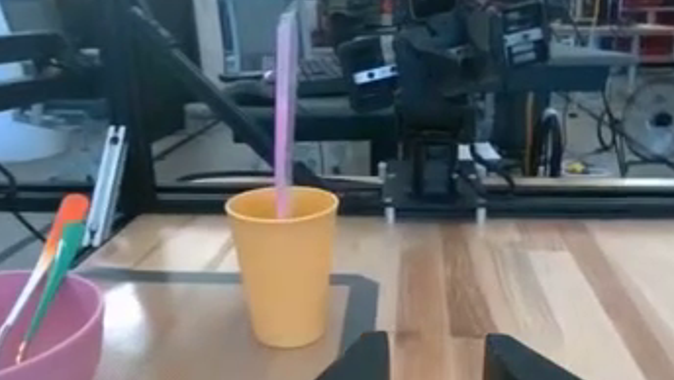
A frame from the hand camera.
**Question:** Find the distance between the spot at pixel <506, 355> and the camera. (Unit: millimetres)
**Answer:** It's about 92 mm away.

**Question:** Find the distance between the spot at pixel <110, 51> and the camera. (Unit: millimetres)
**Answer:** It's about 745 mm away.

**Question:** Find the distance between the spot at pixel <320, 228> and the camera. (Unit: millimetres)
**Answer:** It's about 450 mm away.

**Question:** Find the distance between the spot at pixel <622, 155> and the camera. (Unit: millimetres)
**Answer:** It's about 3859 mm away.

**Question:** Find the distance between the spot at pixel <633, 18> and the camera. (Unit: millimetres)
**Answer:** It's about 4794 mm away.

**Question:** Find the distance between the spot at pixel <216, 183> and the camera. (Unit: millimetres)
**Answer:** It's about 858 mm away.

